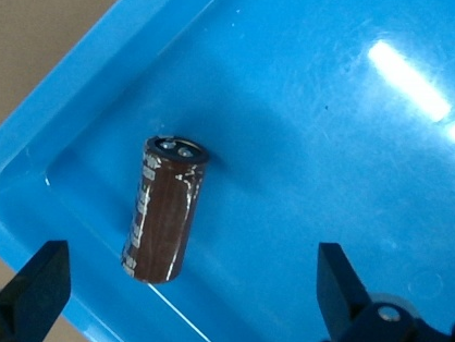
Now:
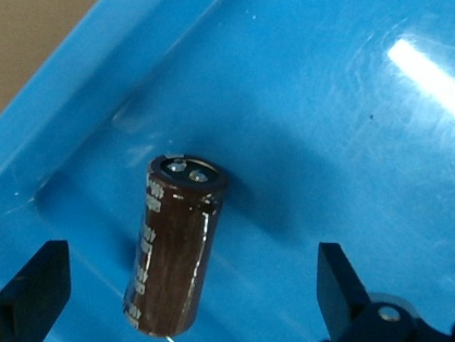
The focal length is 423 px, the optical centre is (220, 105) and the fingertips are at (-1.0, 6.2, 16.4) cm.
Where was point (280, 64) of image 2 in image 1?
[253, 63]
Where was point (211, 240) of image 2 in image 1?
[195, 203]
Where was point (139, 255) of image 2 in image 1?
[136, 215]
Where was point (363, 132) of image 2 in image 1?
[319, 120]
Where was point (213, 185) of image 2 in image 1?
[197, 159]
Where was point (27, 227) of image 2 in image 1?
[40, 195]
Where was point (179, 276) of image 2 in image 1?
[168, 233]
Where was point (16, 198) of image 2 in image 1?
[32, 170]
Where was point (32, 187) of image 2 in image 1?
[45, 161]
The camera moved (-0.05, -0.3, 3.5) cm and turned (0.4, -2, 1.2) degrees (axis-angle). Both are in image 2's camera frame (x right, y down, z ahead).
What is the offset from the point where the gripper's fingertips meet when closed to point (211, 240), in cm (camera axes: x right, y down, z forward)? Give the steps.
Match in image 1: (195, 203)
Lens distortion: small
With the camera's turn undone = (195, 203) rotated by (-0.4, 2, -1.2) degrees = (212, 206)
Disparity in y = 206 - 240 = -34 px
Pixels from centre = 206 - 105 = 101 px
Depth = (focal length * move down - pixels from centre * move ahead) / disparity = (423 * (-0.3) - 101 * 3.5) / (-34) = (-126.9 - 353.5) / (-34) = -480.4 / (-34) = 14.1 cm
Right of the camera = (x - centre x) * depth / focal length = (211 - 220) * 14.1 / 423 = -0.3 cm
Down from the camera = (y - centre y) * depth / focal length = (240 - 105) * 14.1 / 423 = 4.5 cm
From the fingertips = (right, down, depth) - fingertips = (-0.3, 4.5, 14.1) - (-1.0, 6.2, 16.4) = (0.7, -1.7, -2.3) cm
Between the fingers? no
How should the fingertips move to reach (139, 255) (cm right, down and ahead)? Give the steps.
Match in image 1: (136, 215)
Lens distortion: small
With the camera's turn undone = (136, 215) rotated by (-0.4, 2, -1.2) degrees = (153, 219)
Disparity in y = 219 - 255 = -36 px
Pixels from centre = 219 - 105 = 114 px
Depth = (focal length * move down - pixels from centre * move ahead) / disparity = (423 * (-0.3) - 114 * 3.5) / (-36) = (-126.9 - 399) / (-36) = -525.9 / (-36) = 14.6 cm
Right of the camera = (x - centre x) * depth / focal length = (139 - 220) * 14.6 / 423 = -2.8 cm
Down from the camera = (y - centre y) * depth / focal length = (255 - 105) * 14.6 / 423 = 5.2 cm
From the fingertips = (right, down, depth) - fingertips = (-2.8, 5.2, 14.6) - (-1.0, 6.2, 16.4) = (-1.8, -1.0, -1.8) cm
Between the fingers? maybe
